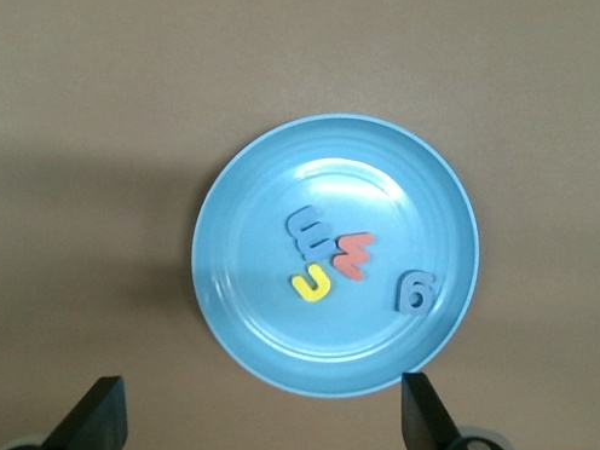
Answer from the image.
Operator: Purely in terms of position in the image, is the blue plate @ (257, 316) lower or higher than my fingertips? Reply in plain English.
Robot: In the image, the blue plate @ (257, 316) appears higher than the fingertips.
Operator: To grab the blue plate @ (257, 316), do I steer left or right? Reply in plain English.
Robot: With respect to the fingers, the blue plate is located on the left.
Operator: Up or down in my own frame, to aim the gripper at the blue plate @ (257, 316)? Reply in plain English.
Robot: In the gripper frame, the vertical direction toward the blue plate @ (257, 316) is down.
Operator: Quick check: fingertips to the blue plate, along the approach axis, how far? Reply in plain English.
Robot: The forward offset of the blue plate from the gripper's fingertips along the gripper's pointing direction is 16.8 cm.
